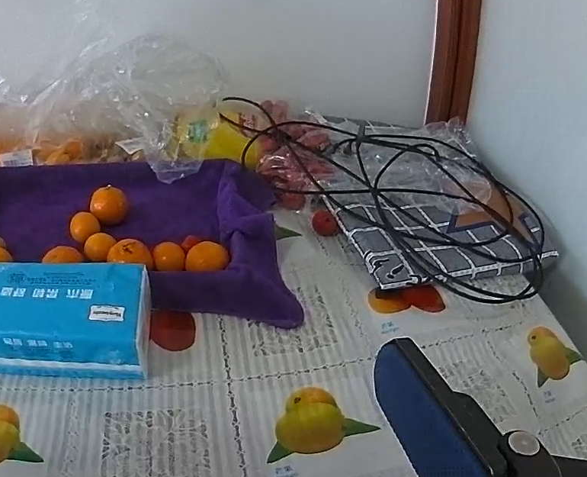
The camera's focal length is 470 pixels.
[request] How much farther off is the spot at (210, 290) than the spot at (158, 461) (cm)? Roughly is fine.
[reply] 11
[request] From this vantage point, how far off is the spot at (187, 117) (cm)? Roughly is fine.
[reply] 53
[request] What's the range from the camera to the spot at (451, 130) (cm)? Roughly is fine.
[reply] 69
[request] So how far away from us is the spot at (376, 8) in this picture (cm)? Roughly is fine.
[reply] 66
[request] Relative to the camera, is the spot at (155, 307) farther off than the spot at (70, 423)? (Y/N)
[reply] Y.
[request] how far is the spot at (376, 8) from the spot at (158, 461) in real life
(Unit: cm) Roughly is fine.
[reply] 66
